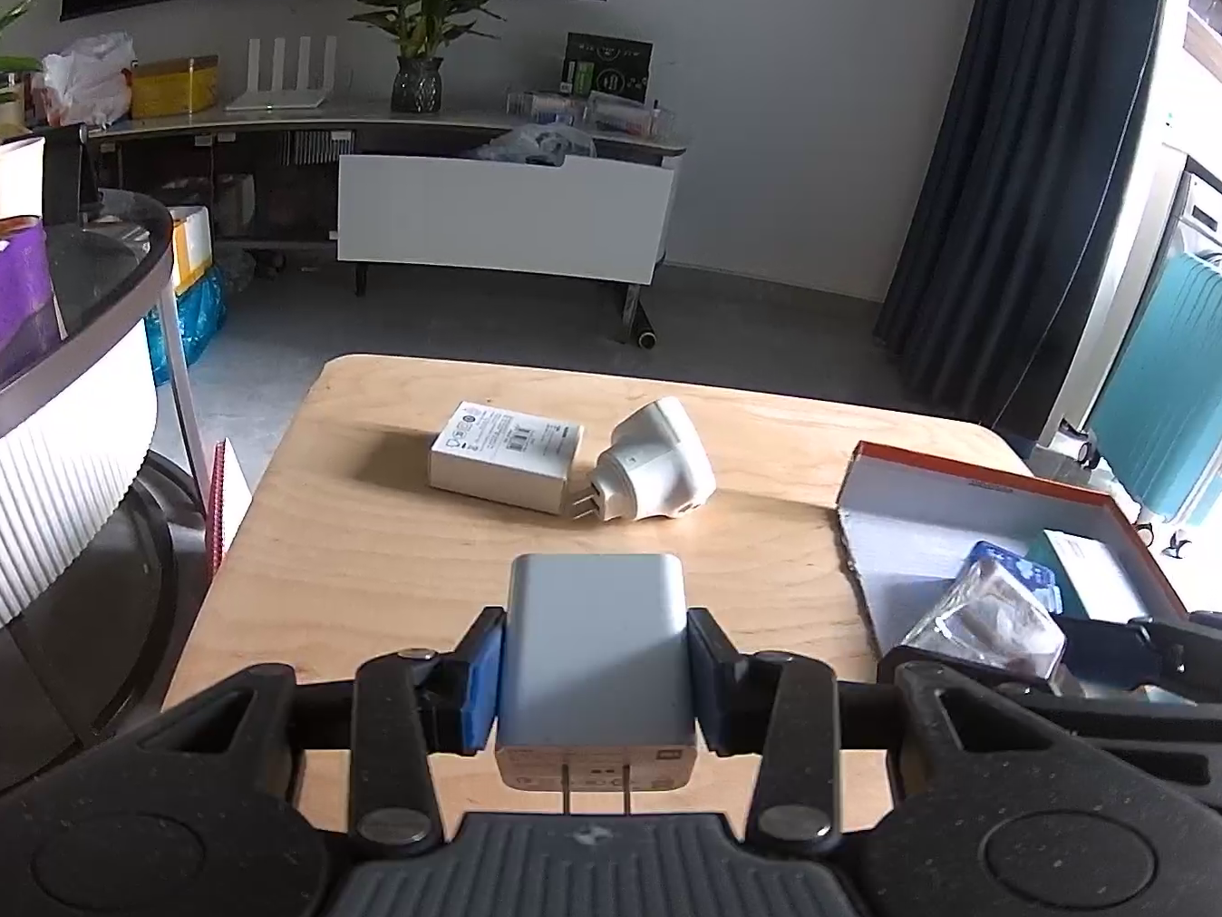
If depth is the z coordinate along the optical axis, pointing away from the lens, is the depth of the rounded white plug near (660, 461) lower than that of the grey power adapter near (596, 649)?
No.

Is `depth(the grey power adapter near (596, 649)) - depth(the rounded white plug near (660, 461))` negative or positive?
Negative.

